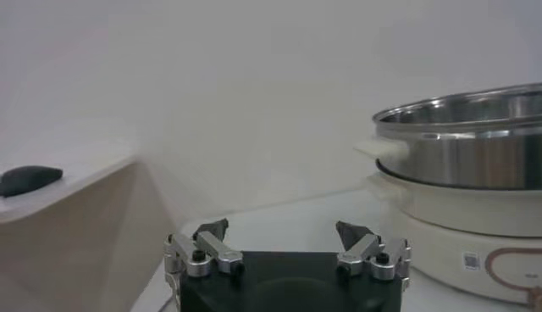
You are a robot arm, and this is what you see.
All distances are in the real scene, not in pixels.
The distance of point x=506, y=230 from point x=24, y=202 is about 65 centimeters.
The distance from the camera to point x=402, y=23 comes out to 63 centimeters.
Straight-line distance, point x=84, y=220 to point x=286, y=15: 74 centimeters.
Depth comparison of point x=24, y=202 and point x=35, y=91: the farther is point x=35, y=91.
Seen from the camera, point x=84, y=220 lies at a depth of 74 centimeters.
